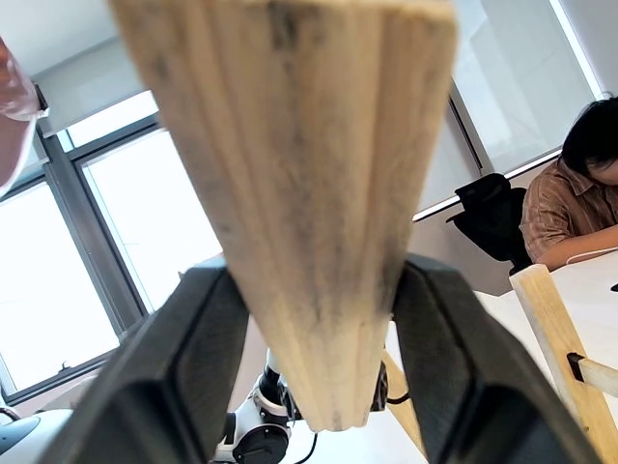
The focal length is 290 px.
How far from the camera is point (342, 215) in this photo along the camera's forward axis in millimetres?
61

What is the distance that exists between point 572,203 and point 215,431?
1.250m

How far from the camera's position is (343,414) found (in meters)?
0.134

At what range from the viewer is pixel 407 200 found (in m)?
0.063

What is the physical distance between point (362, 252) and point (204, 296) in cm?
3.7

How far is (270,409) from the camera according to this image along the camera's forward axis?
374 mm

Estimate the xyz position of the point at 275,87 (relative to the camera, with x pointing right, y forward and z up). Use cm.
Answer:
(-0.6, 4.6, 2.5)

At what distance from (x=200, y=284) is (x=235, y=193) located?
0.024 metres

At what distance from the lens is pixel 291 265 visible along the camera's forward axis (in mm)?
67

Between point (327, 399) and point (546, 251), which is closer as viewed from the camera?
point (327, 399)

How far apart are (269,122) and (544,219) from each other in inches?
46.68

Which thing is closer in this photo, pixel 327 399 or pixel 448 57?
pixel 448 57

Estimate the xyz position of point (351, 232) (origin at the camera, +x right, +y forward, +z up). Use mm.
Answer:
(8, 63, 3)

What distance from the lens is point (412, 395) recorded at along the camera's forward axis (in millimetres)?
75

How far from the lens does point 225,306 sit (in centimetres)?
7.0

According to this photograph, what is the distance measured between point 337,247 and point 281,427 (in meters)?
0.389

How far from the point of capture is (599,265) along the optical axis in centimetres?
77.8

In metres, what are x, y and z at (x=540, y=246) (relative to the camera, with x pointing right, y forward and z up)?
(0.719, 0.929, 0.001)

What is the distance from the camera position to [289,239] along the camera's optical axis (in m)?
0.063

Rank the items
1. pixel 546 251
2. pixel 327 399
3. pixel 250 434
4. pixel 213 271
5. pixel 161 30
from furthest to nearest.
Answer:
1. pixel 546 251
2. pixel 250 434
3. pixel 327 399
4. pixel 213 271
5. pixel 161 30

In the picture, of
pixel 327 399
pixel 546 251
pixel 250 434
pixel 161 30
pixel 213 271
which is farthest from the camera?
pixel 546 251

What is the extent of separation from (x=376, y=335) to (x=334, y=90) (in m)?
0.073

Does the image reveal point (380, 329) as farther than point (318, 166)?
Yes
